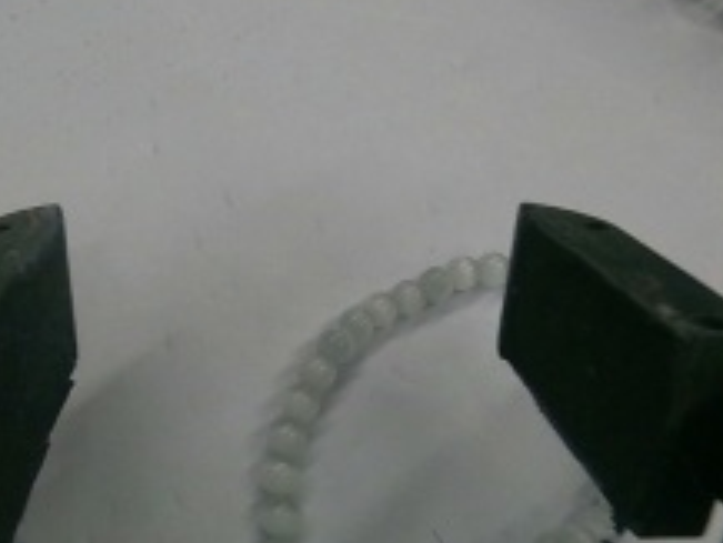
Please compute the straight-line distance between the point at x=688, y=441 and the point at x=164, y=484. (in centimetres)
6.6 centimetres
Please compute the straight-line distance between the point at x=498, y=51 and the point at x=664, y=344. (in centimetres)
10.6 centimetres
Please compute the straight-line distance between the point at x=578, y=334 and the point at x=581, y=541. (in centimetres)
3.8 centimetres
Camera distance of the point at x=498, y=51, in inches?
6.6 inches
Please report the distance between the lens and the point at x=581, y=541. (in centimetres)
11.0 centimetres
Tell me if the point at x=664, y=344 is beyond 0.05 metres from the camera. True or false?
true
